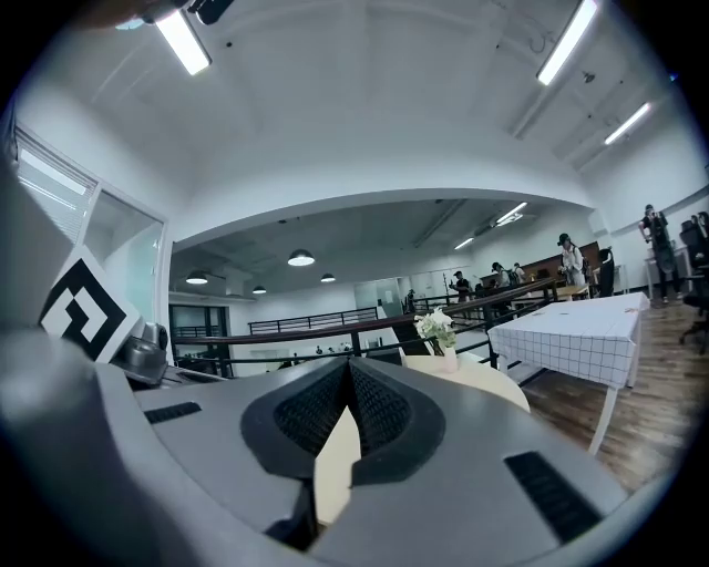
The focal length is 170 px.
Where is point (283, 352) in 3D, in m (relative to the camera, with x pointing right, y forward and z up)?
(-2.720, 5.977, -2.934)

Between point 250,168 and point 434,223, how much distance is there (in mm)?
4940

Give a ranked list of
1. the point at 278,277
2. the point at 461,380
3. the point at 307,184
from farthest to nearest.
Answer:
the point at 278,277, the point at 307,184, the point at 461,380

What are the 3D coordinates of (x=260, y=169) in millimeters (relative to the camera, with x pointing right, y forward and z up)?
(-958, 1447, 1133)

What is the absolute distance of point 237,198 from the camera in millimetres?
1417

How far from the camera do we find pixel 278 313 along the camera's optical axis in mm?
5975

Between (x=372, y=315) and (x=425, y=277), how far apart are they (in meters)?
2.421

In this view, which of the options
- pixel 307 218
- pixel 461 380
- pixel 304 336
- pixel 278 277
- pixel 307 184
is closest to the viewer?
pixel 461 380

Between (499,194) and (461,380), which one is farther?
(499,194)

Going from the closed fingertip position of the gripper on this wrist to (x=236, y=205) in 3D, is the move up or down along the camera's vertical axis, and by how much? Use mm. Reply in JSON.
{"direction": "up", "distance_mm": 783}

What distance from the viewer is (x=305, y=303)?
6.017 metres

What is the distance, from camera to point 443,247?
19.163 ft

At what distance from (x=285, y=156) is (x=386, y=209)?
297.3 cm

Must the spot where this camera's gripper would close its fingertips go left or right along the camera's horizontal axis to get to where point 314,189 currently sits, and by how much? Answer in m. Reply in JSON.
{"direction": "left", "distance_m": 0.342}

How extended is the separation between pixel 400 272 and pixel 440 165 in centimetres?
448.2

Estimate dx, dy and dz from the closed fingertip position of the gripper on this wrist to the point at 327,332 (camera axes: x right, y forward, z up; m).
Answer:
(-0.187, 1.144, -0.371)

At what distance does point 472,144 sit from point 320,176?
1980 millimetres

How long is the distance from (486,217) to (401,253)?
3138 millimetres

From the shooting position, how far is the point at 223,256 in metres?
4.472

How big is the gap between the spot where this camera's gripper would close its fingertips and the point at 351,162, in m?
1.782

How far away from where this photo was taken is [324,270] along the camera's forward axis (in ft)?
19.214

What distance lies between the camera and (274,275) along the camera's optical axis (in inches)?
231.65

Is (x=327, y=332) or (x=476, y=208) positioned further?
(x=476, y=208)

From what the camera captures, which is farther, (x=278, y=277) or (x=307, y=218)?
(x=278, y=277)

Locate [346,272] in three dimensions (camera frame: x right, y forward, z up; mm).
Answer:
(-217, 5763, 176)

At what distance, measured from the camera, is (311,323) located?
6.079 meters

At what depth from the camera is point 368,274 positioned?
574.0 cm
